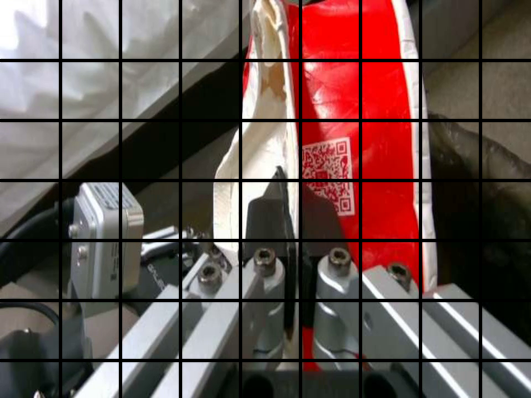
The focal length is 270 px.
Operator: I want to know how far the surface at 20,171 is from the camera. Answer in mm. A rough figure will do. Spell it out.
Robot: five hundred twenty-nine millimetres
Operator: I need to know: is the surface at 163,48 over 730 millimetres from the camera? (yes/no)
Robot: no
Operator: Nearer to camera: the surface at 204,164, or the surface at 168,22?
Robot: the surface at 168,22
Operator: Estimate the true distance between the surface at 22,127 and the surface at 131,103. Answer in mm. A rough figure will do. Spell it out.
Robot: two hundred eight millimetres
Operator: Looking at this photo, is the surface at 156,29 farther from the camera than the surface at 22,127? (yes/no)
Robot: no
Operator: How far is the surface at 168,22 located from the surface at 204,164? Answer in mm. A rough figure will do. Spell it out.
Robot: three hundred five millimetres
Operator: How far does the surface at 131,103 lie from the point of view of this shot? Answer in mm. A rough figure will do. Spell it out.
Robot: four hundred fifty-four millimetres
